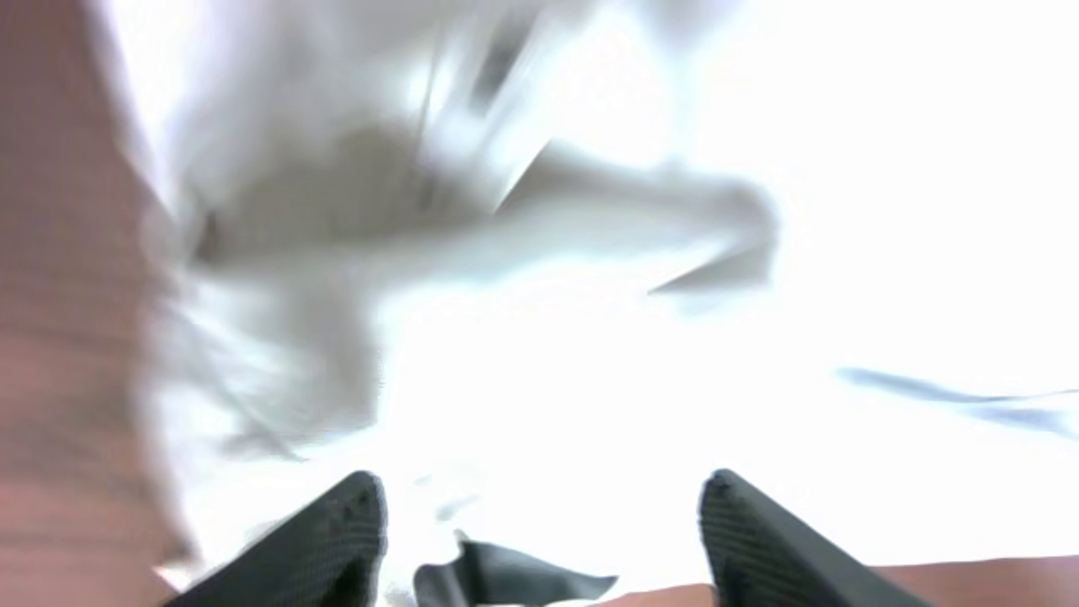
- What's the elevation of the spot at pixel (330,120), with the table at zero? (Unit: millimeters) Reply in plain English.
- It's 0 millimeters up.
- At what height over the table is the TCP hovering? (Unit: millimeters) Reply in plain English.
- I'd estimate 64 millimeters.
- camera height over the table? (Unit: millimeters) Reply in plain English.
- The camera is at 126 millimeters.
